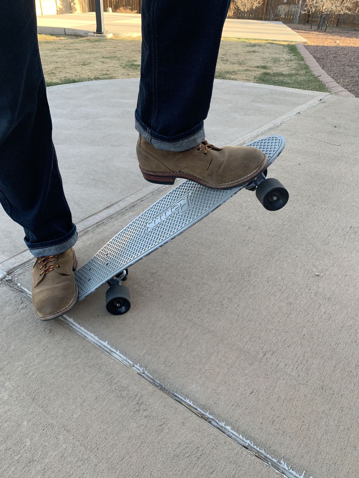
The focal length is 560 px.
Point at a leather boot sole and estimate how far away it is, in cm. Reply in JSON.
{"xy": [185, 176], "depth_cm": 127.1}
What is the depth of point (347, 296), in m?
1.294
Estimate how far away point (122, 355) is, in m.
1.154
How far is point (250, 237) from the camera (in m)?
1.512
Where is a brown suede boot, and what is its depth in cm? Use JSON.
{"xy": [201, 164], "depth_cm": 125.2}
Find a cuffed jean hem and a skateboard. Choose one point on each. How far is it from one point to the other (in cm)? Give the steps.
Cuffed jean hem: pixel (173, 140), depth ≈ 121.3 cm
Skateboard: pixel (169, 227), depth ≈ 128.5 cm
Offset in the image plane ≈ 18.8 cm
Depth offset = 128.5 − 121.3 = 7.2 cm
Total distance = √(offset in the image plane² + depth offset²) = √(18.8² + 7.2²) = 20.1 cm
